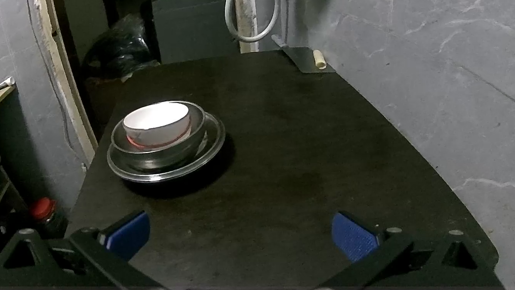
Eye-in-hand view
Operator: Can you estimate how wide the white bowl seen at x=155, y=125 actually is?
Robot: 8.3cm
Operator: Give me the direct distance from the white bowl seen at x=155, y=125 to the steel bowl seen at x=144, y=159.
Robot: 4.2cm
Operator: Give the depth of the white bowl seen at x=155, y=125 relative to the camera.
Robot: 33.3cm
